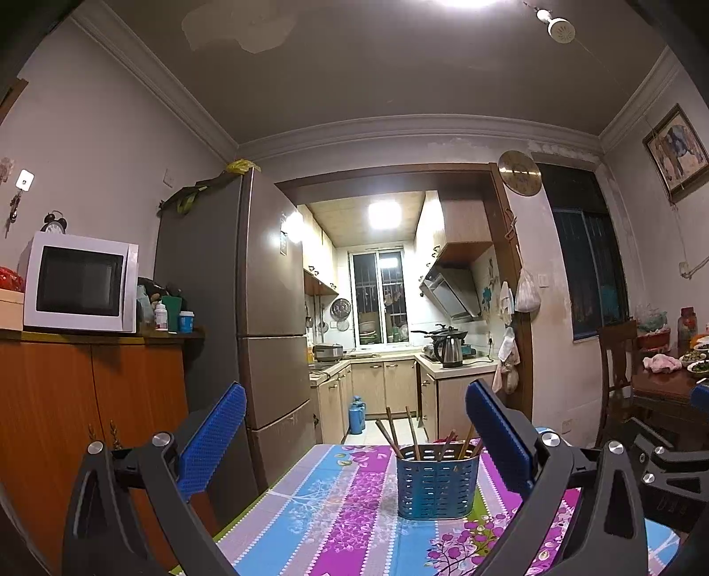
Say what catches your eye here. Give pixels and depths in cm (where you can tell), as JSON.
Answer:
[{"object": "tall brown fridge", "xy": [248, 310], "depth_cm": 95.0}, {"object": "white microwave", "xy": [79, 283]}, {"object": "blue holder", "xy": [437, 480], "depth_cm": 38.6}, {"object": "desk", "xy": [319, 509], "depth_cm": 44.9}]

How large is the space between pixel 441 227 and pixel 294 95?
1399 mm

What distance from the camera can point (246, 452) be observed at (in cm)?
87.6

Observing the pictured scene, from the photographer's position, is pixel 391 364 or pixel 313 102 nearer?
pixel 313 102

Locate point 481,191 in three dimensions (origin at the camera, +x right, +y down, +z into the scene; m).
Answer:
(0.970, -0.838, 1.781)

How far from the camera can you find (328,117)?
62.88 inches

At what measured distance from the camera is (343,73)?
3.879 feet

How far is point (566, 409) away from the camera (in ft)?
4.25

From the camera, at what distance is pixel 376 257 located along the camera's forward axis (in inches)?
155.02

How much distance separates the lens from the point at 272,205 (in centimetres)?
116.8

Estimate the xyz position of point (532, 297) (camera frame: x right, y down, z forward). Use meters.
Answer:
(1.059, -0.026, 1.369)

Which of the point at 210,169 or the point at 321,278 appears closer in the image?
the point at 210,169

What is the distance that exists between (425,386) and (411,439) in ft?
2.06

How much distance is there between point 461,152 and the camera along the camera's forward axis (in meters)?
1.59

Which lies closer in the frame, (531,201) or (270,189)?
(270,189)

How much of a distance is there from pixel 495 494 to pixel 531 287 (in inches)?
52.62

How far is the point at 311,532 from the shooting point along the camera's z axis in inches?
14.37

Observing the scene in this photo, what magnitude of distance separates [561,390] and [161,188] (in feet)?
8.79
